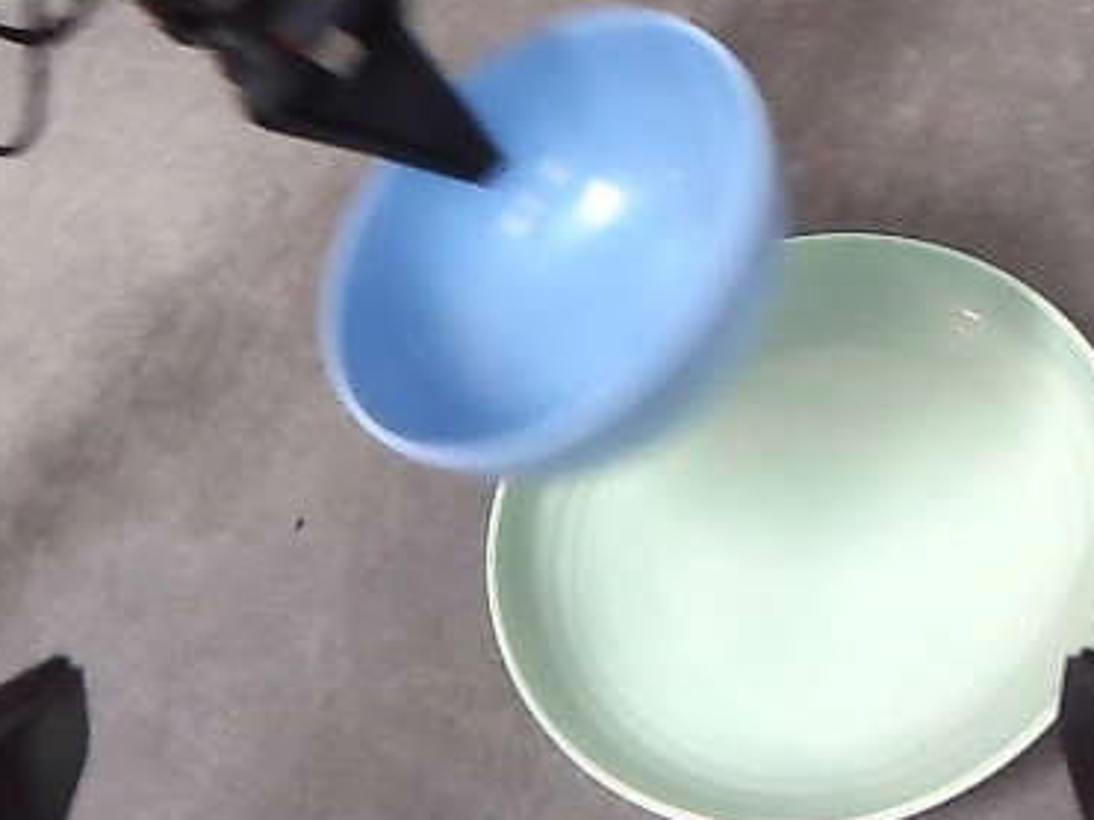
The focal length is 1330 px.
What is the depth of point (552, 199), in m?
0.416
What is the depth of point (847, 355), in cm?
44.6
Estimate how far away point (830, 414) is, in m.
0.437
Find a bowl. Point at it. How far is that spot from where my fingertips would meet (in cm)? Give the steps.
Where the fingertips would meet: at (582, 695), depth ≈ 12.3 cm
Bowl: at (549, 249), depth ≈ 41.6 cm
Ahead = object depth − fingertip depth = 41.6 − 12.3 = 29.3 cm
Right of the fingertips ≈ -0.8 cm
Down from the fingertips ≈ -7.0 cm
Total distance = √(ahead² + right² + down²) = √(29.3² + (-0.8)² + (-7.0)²) = 30.1 cm
